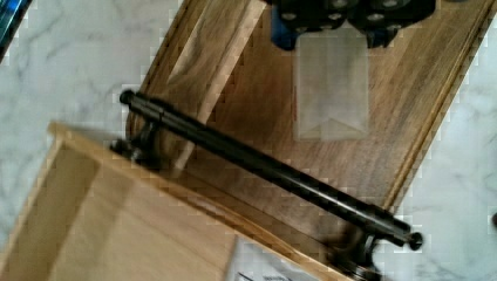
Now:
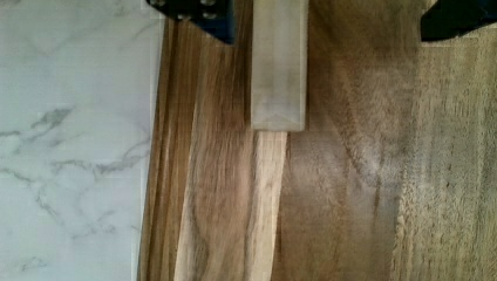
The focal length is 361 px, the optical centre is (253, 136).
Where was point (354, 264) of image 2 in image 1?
[275, 83]
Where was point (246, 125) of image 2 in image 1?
out of view
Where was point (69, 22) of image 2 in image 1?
out of view
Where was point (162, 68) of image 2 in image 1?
out of view
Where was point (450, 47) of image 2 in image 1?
out of view
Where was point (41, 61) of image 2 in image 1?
out of view
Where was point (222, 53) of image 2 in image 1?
out of view
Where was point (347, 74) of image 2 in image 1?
out of view
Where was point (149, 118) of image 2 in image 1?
out of view
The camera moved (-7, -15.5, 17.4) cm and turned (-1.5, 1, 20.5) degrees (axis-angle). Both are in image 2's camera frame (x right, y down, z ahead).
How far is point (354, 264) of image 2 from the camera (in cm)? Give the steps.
In image 1: (275, 83)
Lens distortion: small
Corrected for the turn = (275, 83) rotated by (1.5, -1, -20.5) degrees = (247, 70)
Disparity in y = 70 - 264 = -194 px
Pixels from centre = 70 - 136 = -66 px
Depth = (focal length * move down - pixels from centre * move ahead) / disparity = (361 * (-15.5) - (-66) * 17.4) / (-194) = (-5595.5 - (-1148.4)) / (-194) = -4447.1 / (-194) = 22.9 cm
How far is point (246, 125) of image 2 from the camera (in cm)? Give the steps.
In image 1: out of view, so can't triangulate
Depth by eye ≈ 23.9 cm
